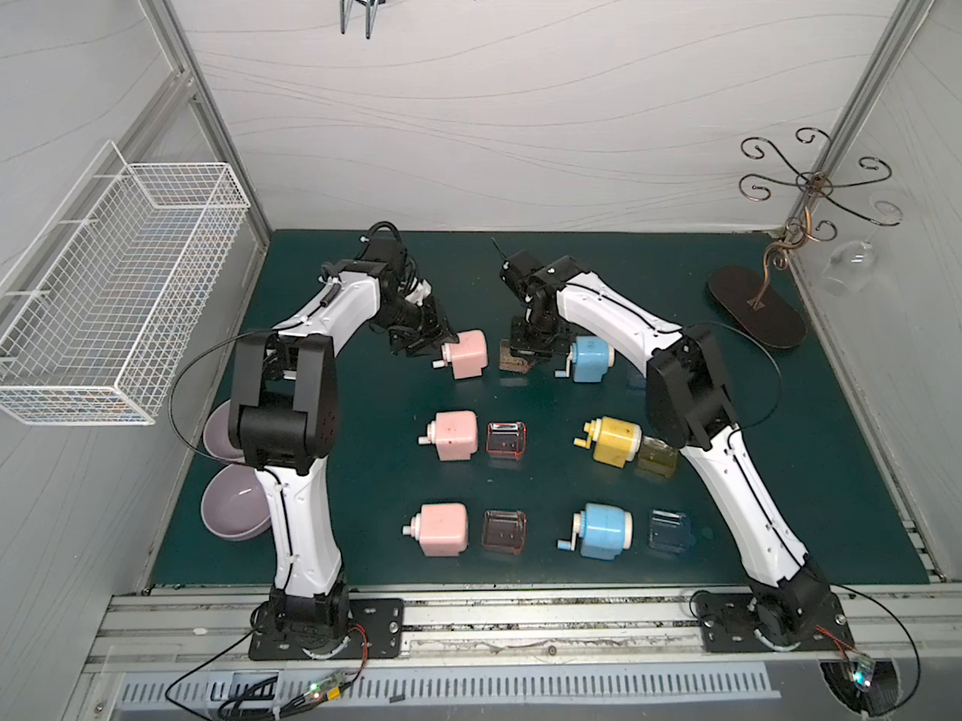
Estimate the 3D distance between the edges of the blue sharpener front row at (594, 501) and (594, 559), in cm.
8.0
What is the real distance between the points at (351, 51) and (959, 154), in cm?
97.0
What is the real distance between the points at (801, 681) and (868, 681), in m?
0.097
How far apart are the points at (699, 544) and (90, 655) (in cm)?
85.1
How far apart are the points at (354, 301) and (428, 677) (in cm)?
50.1
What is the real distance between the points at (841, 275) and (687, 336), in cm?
44.8
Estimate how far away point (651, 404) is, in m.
0.655
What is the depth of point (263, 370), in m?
0.547
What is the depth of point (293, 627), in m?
0.690
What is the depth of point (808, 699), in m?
0.705
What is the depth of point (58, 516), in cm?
68.7
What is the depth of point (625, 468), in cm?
88.9
